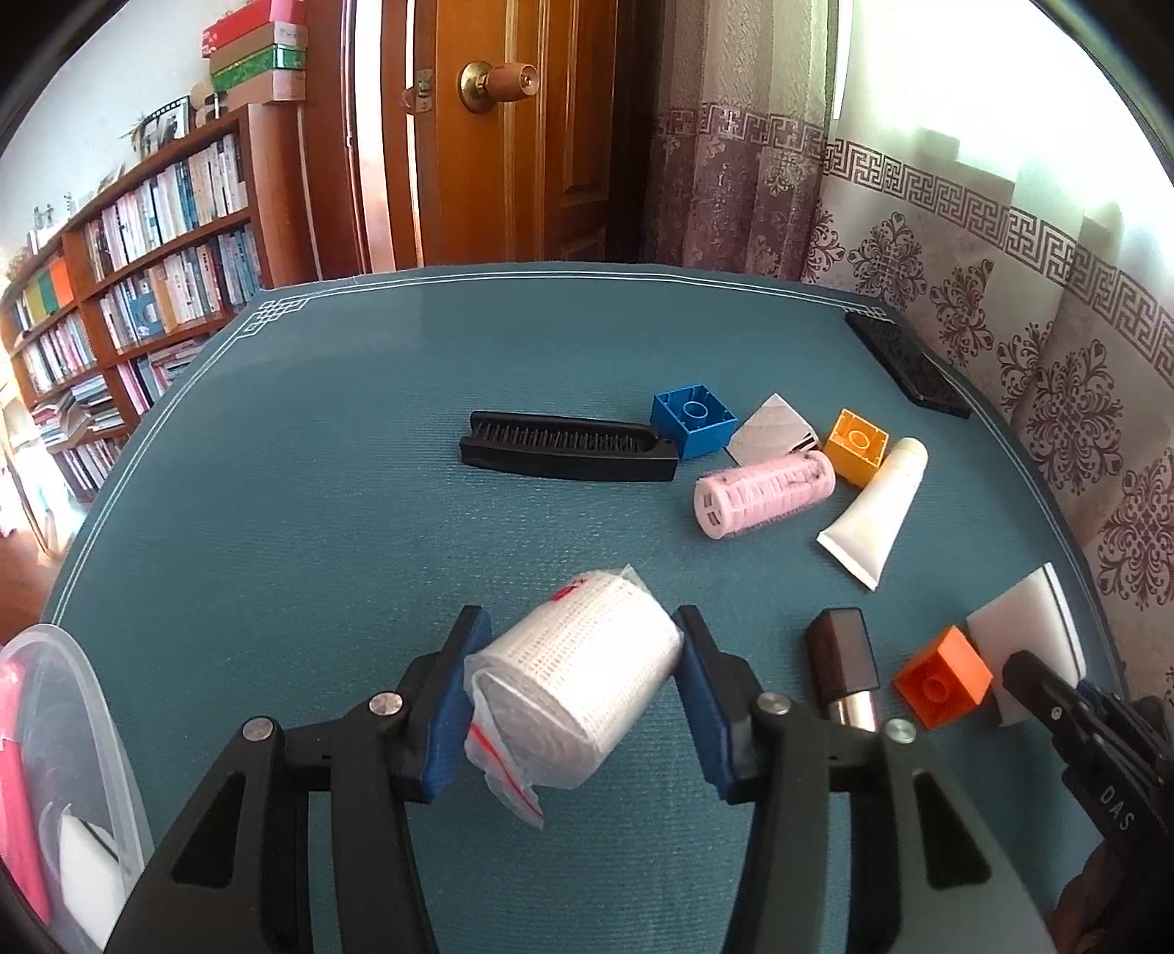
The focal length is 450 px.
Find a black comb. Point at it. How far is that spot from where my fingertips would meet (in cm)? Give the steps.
Where the fingertips would meet: at (578, 619), depth ≈ 13.1 cm
Black comb: at (536, 445), depth ≈ 20.7 cm
Ahead = object depth - fingertip depth = 20.7 - 13.1 = 7.6 cm
Right of the fingertips ≈ -2.0 cm
Down from the fingertips ≈ -6.1 cm
Total distance = sqrt(ahead^2 + right^2 + down^2) = sqrt(7.6^2 + (-2.0)^2 + (-6.1)^2) = 9.9 cm
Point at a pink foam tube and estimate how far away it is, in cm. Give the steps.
Position in the image: (739, 498)
Opposite edges: (755, 464), (773, 519)
Size in pixels = sqrt((773 - 755)^2 + (519 - 464)^2) = 58 px
True size ≈ 2.5 cm
Depth = focal length * true size / size in pixels = 450 * 2.5 / 58 = 19.4 cm
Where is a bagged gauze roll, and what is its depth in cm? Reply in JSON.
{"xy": [560, 687], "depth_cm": 8.1}
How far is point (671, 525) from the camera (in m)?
0.197
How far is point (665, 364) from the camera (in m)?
0.289
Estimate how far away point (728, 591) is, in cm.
17.4
